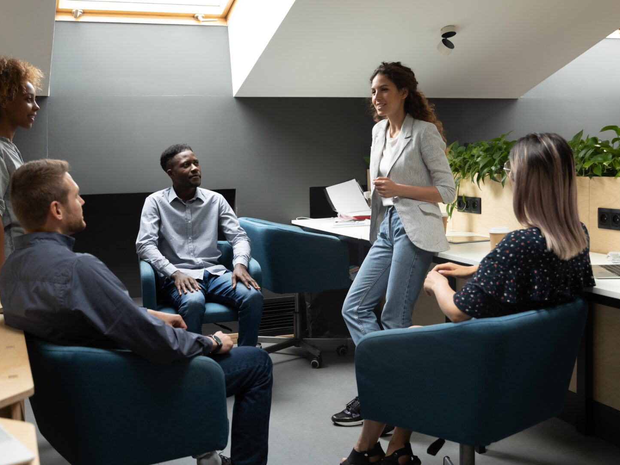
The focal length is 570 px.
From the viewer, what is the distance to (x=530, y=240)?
62.1 inches

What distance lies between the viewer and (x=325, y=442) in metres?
2.39

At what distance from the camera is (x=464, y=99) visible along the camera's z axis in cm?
483

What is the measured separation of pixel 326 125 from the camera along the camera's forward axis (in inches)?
181

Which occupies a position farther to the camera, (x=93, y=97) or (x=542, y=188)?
(x=93, y=97)

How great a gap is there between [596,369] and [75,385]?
2.04 metres

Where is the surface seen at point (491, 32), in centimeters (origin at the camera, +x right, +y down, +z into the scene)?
(116, -128, 373)

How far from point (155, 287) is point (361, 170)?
2.39 metres

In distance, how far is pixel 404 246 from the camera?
2289 mm

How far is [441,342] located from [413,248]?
2.66ft

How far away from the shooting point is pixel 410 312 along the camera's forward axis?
2.33 meters

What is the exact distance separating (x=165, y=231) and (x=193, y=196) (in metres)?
0.26

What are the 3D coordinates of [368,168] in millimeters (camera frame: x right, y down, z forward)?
(486, -532, 4792)

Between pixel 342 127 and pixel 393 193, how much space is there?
246 centimetres

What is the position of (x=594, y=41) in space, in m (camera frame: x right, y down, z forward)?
(1.90, -1.27, 3.92)

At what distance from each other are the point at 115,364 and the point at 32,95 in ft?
4.33

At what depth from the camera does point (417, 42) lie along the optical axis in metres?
3.76

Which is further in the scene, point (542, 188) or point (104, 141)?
point (104, 141)

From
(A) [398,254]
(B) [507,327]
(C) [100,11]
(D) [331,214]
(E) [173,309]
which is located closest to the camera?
(B) [507,327]

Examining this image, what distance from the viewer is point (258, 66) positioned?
3859mm

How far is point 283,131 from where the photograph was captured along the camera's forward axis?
448cm

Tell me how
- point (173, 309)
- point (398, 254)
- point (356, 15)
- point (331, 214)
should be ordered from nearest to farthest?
point (398, 254) → point (173, 309) → point (356, 15) → point (331, 214)

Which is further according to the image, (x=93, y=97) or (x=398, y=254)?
(x=93, y=97)
